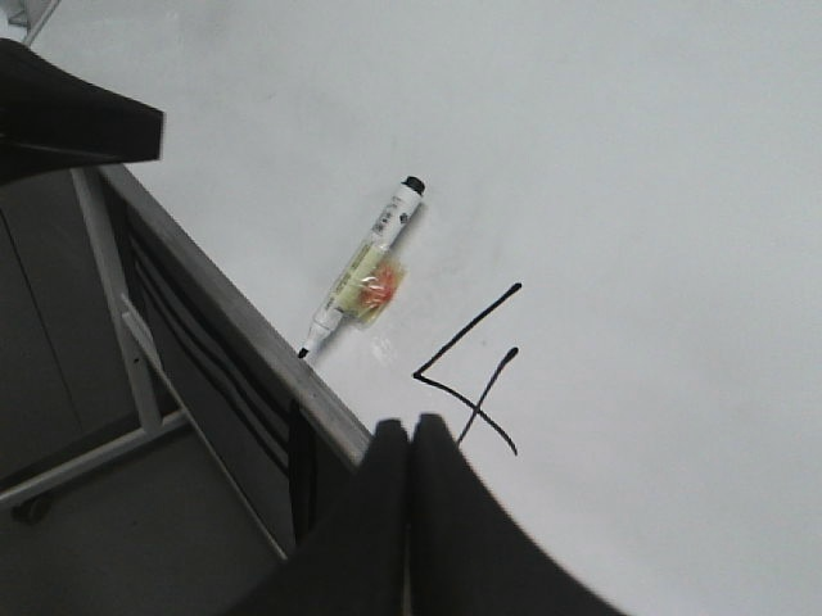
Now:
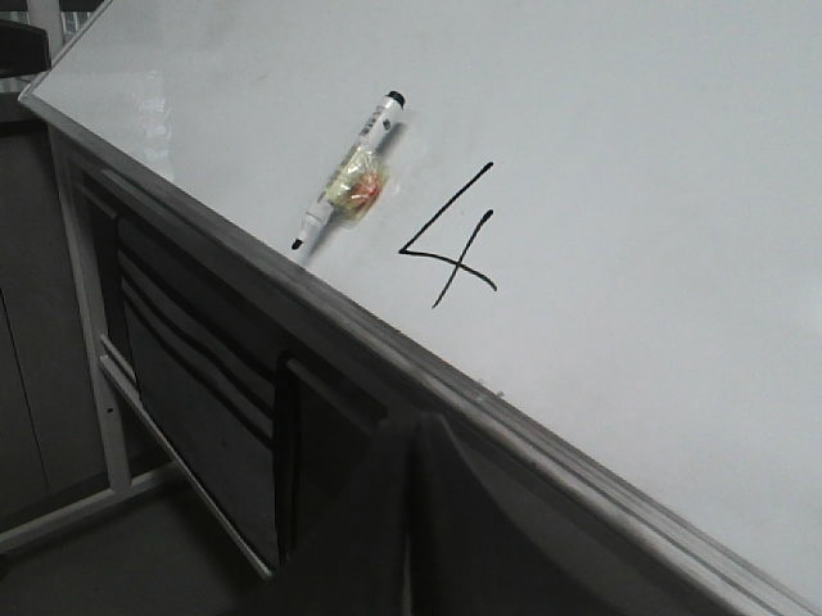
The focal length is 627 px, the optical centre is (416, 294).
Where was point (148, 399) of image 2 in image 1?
[169, 372]
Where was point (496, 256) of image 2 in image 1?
[519, 409]
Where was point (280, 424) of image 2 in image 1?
[294, 465]
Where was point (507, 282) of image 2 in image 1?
[529, 448]
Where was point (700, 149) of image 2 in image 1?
[765, 330]
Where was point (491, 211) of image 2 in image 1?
[516, 349]
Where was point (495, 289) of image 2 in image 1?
[515, 453]
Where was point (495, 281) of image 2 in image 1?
[515, 443]
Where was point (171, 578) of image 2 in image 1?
[202, 514]
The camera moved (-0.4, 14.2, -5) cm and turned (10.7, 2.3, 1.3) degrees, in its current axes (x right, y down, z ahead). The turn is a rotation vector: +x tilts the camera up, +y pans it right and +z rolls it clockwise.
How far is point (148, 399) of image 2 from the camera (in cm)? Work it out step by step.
Same point in image 1: (169, 372)
Lens distortion: small
Corrected for the turn = (169, 372) rotated by (-10.7, -2.3, -1.3) degrees = (131, 504)
Shift in y = 504 - 399 = 105 px
Pixels from centre = 504 - 294 = 210 px
Depth = (focal length * move down - pixels from centre * move ahead) / shift = (627 * 14.2 - 210 * (-5)) / 105 = (8903.4 - (-1050)) / 105 = 9953.4 / 105 = 94.8 cm
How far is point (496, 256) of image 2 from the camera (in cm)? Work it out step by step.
Same point in image 1: (519, 409)
Lens distortion: small
Corrected for the turn = (519, 409) rotated by (-10.7, -2.3, -1.3) degrees = (502, 532)
Shift in y = 532 - 256 = 276 px
Pixels from centre = 532 - 294 = 238 px
Depth = (focal length * move down - pixels from centre * move ahead) / shift = (627 * 14.2 - 238 * (-5)) / 276 = (8903.4 - (-1190)) / 276 = 10093.4 / 276 = 36.6 cm
